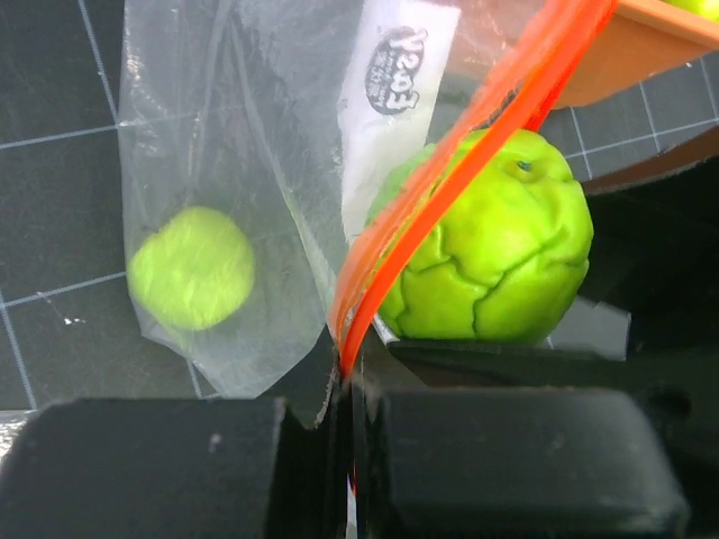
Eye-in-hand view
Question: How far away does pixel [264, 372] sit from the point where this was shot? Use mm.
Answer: About 331 mm from the camera.

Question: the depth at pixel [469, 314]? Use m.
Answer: That's 0.115 m.

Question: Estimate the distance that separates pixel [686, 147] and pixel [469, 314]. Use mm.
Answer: 89 mm or so.

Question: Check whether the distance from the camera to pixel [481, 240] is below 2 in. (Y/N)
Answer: N

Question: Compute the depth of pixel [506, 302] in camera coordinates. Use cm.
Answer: It's roughly 11.2 cm from the lens.

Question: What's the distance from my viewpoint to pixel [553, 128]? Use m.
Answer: The camera is 0.447 m from pixel [553, 128].

